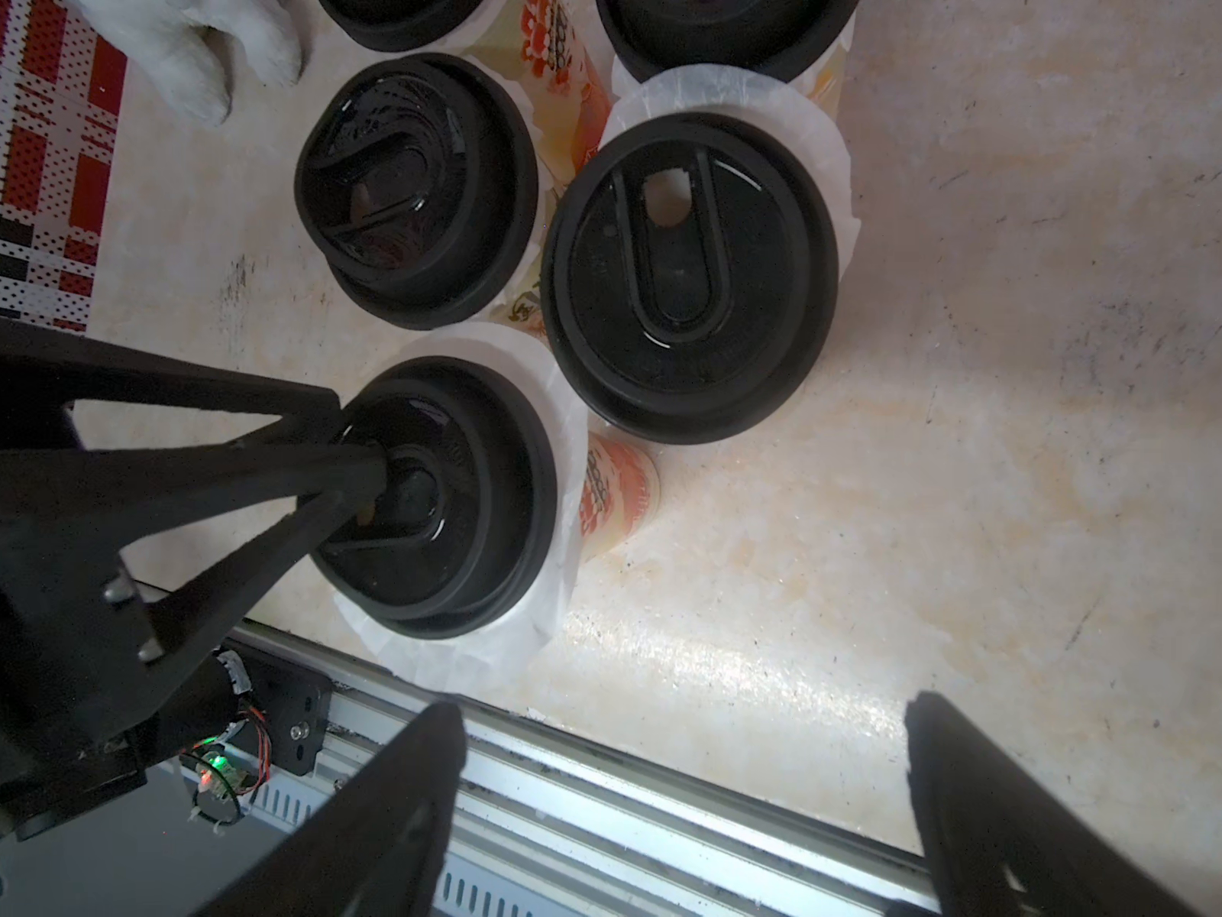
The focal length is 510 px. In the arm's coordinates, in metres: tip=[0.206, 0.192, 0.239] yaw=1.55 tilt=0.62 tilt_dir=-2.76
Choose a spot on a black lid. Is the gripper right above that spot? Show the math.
Black lid: pixel (417, 163)
Where the gripper would land: (784, 578)
Error right in the picture ~ -0.108 m
Error up in the picture ~ 0.152 m
Picture right, in the arm's axes = (cos(yaw), sin(yaw)) = (cos(1.55), sin(1.55)) = (0.021, 1.000)
Picture up, in the arm's axes = (-sin(yaw), cos(yaw)) = (-1.000, 0.021)
Move = error right * picture right + error up * picture up = -0.108 * (0.021, 1.000) + 0.152 * (-1.000, 0.021) = (-0.154, -0.105) m
Target = tip + move = (0.206, 0.192) + (-0.154, -0.105) = (0.052, 0.087) m
Length of the move = sqrt((-0.154)**2 + (-0.105)**2) = 0.186 m
Lined up (within 0.02 m)? 0.186 >= 0.02, so no
